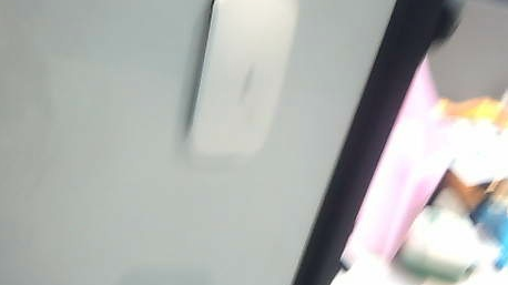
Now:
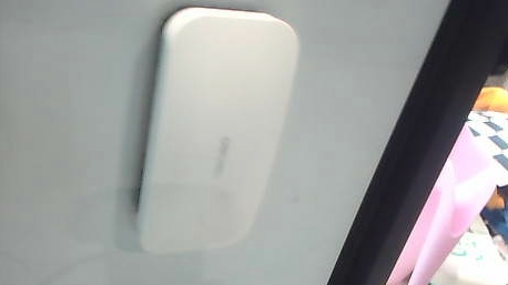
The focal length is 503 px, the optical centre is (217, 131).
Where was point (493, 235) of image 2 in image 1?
[474, 223]
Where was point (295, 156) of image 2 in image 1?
[294, 101]
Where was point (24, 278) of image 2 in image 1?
[110, 182]
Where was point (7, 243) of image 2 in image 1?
[102, 152]
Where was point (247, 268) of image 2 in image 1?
[262, 191]
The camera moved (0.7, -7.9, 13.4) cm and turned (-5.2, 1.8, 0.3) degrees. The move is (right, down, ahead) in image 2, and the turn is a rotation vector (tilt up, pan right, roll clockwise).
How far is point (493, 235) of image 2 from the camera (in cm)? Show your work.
Same point in image 1: (474, 223)
Lens distortion: small
Corrected for the turn = (474, 223) rotated by (5.2, -1.8, -0.3) degrees = (452, 174)
Shift in y = 174 - 235 = -61 px
Pixels from centre = 174 - 131 = 43 px
Depth = (focal length * move down - pixels from centre * move ahead) / shift = (503 * (-7.9) - 43 * 13.4) / (-61) = (-3973.7 - 576.2) / (-61) = -4549.9 / (-61) = 74.6 cm
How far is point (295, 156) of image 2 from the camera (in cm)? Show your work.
Same point in image 1: (294, 101)
Lens distortion: small
Corrected for the turn = (294, 101) rotated by (5.2, -1.8, -0.3) degrees = (278, 55)
Shift in y = 55 - 156 = -101 px
Pixels from centre = 55 - 131 = -76 px
Depth = (focal length * move down - pixels from centre * move ahead) / shift = (503 * (-7.9) - (-76) * 13.4) / (-101) = (-3973.7 - (-1018.4)) / (-101) = -2955.3 / (-101) = 29.3 cm
